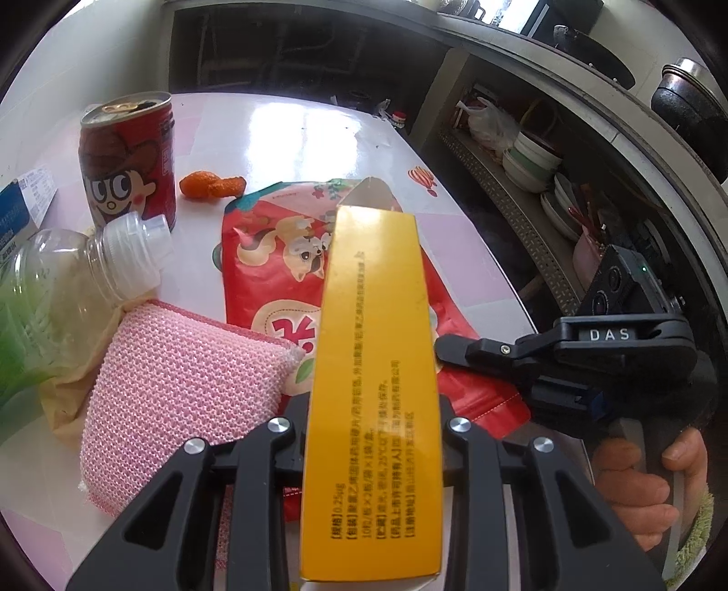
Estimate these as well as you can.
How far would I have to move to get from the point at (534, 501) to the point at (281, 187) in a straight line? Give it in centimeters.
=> That's roughly 24.3 cm.
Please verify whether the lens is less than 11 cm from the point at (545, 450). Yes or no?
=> yes
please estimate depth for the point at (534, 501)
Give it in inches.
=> I'd say 1.9 in.
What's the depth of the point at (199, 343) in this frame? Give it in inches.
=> Close to 4.1 in.
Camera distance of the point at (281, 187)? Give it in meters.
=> It's roughly 0.208 m from the lens.
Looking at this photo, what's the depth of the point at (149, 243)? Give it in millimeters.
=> I'd estimate 98 mm.
